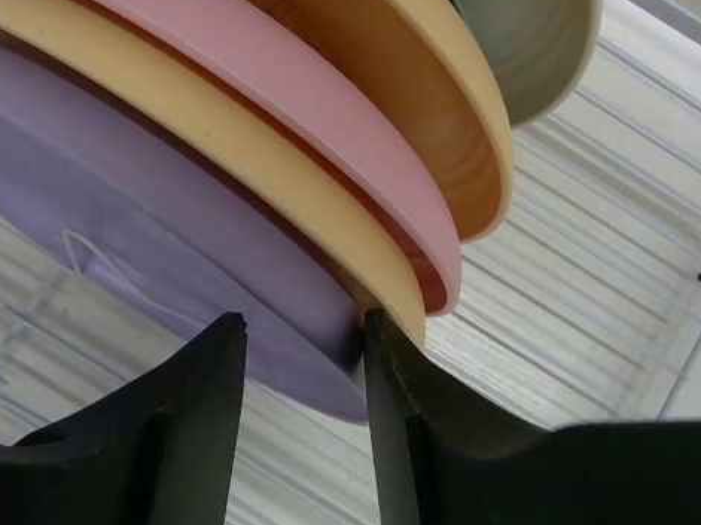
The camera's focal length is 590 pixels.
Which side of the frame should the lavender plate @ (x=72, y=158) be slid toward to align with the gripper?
right

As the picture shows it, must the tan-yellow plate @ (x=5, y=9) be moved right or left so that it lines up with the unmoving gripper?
right

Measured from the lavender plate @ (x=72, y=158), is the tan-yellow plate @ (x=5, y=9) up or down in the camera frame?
up

